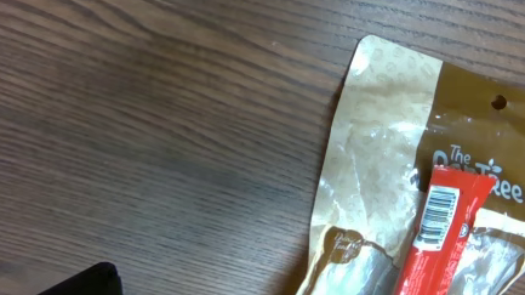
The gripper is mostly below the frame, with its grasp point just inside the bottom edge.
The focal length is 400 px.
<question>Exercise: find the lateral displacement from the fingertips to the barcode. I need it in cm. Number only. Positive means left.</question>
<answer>-5.9</answer>
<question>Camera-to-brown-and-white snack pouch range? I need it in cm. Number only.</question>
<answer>19.9</answer>
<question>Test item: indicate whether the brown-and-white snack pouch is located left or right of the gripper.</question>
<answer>right</answer>
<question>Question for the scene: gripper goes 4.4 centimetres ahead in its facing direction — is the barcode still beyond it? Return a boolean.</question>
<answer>true</answer>
